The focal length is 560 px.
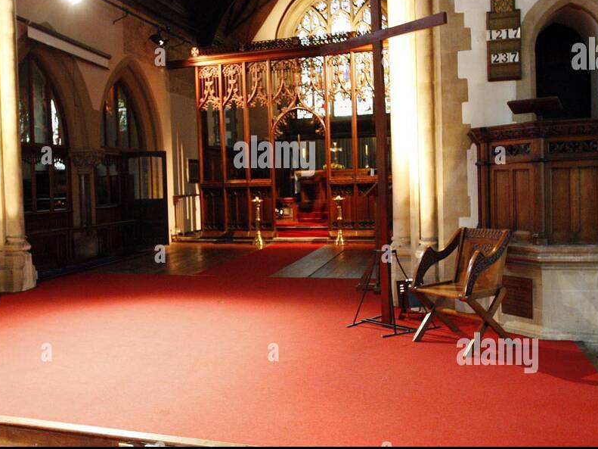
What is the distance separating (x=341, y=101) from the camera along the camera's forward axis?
16.0m

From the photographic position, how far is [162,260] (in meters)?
9.02

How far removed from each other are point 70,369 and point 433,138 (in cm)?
347

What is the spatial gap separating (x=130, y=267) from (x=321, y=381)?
18.8 ft

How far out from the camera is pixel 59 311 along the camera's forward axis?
554 centimetres

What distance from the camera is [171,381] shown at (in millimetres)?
3448

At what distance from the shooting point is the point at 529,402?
3031 millimetres

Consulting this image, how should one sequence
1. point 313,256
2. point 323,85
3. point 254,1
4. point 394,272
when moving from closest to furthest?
point 394,272 → point 313,256 → point 323,85 → point 254,1

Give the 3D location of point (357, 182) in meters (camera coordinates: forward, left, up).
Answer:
(11.10, -1.14, 0.83)

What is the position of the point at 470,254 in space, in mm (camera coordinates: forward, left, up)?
(4365, -1303, -218)

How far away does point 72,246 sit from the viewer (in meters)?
9.12

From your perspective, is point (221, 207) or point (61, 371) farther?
point (221, 207)

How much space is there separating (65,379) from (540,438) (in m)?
2.70

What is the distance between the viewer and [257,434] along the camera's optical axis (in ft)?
8.79

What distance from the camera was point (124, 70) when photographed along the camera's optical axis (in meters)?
11.0

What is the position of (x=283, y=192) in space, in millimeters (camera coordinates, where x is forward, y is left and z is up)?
(15758, 462, 907)

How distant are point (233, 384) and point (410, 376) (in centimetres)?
106

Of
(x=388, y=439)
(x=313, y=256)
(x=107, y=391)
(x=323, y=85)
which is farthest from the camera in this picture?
(x=323, y=85)

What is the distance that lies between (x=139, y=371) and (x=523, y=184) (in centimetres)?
304

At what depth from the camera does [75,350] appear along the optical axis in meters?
4.18

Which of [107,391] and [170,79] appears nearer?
[107,391]

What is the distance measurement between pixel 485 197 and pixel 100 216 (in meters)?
7.33

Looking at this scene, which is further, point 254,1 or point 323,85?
point 254,1
